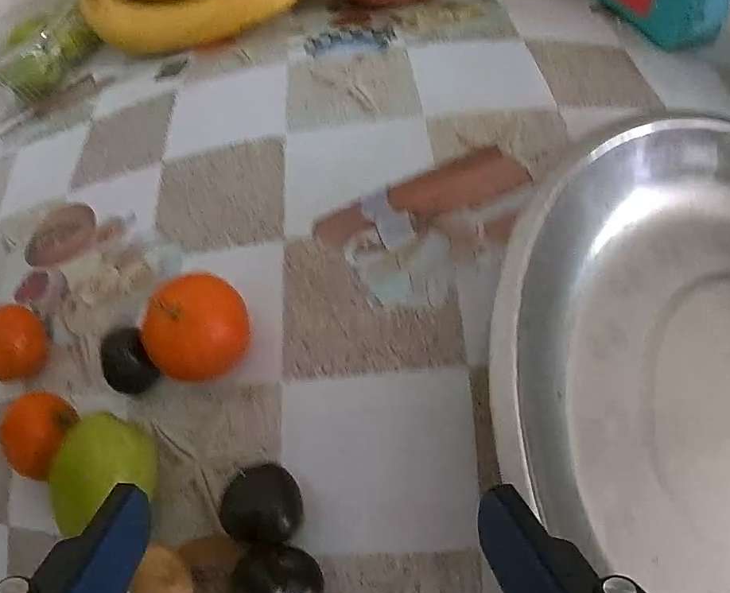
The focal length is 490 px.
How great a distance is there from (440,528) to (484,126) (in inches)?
6.74

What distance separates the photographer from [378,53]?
248 mm

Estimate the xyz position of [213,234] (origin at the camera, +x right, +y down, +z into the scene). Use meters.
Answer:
(-0.066, -0.028, 0.208)

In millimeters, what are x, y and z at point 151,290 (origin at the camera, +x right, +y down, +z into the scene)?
(-93, -4, 200)

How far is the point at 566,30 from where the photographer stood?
246 millimetres

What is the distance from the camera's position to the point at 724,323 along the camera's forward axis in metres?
0.158

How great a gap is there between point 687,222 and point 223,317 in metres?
0.192

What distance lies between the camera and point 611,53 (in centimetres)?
23.3

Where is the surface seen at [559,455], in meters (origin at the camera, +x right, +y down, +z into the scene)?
(0.063, 0.048, 0.141)

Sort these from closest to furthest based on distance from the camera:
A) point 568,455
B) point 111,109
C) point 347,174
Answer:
1. point 568,455
2. point 347,174
3. point 111,109

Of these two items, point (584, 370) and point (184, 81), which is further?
point (184, 81)

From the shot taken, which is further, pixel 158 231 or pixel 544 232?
pixel 158 231

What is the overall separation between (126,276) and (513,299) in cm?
16.7

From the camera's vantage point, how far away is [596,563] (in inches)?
4.88

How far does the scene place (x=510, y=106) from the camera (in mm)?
217

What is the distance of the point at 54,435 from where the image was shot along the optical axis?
147mm

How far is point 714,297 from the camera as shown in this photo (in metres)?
0.163

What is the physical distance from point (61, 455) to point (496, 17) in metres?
0.314

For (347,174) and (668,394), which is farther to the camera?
(347,174)

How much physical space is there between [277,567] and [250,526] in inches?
0.63

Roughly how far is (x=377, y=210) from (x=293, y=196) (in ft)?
0.125

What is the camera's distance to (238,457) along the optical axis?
162 mm

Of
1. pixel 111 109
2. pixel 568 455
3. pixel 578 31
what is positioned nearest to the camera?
pixel 568 455
